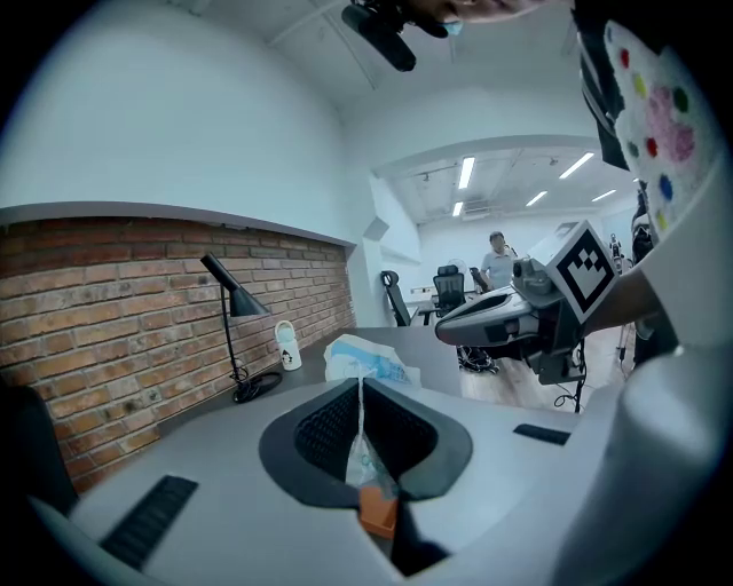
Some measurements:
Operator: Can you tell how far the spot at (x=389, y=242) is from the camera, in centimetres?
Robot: About 261.5 centimetres from the camera.
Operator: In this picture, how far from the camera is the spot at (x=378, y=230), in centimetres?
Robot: Estimated at 161.5 centimetres.
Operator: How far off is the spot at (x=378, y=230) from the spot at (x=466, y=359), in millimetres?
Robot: My estimate is 1713 millimetres.
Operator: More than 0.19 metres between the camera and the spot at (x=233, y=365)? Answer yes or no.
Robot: Yes.
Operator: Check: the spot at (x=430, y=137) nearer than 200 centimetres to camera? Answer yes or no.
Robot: Yes.
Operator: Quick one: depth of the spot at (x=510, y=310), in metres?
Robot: 0.141 metres.
